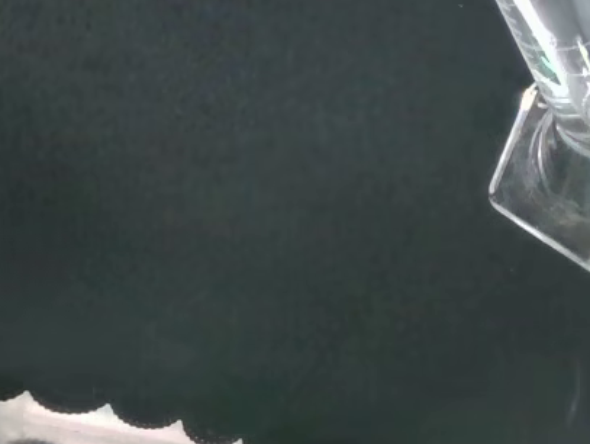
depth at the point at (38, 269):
357 millimetres.
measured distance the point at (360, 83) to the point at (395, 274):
100 millimetres.
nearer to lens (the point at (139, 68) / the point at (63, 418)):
The point at (139, 68).
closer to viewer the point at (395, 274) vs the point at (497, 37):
The point at (497, 37).
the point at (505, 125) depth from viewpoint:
361 millimetres.
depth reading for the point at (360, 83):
336 millimetres.
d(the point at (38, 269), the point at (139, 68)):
98 millimetres.
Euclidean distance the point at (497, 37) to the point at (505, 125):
41 millimetres.
